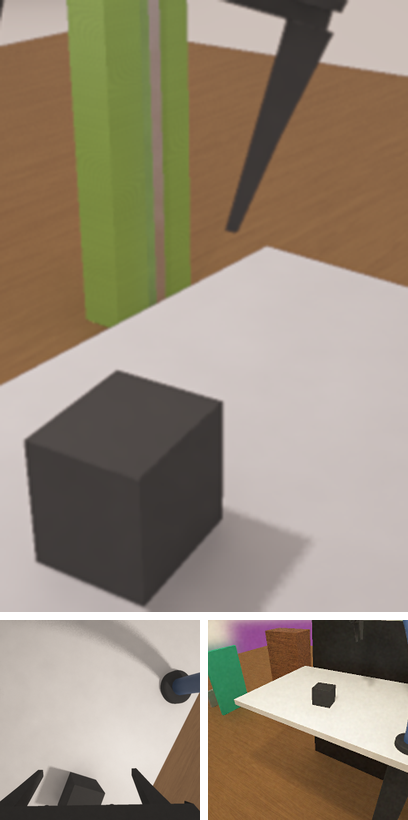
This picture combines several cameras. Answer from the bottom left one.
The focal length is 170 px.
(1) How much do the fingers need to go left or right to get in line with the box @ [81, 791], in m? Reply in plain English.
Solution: Seen from the wrist camera, the box @ [81, 791] is offset from the fingertips by 0.021 metres to the left.
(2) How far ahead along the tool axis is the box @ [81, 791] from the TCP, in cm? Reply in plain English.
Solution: To be level with the box @ [81, 791], the gripper must still advance 15.3 centimetres.
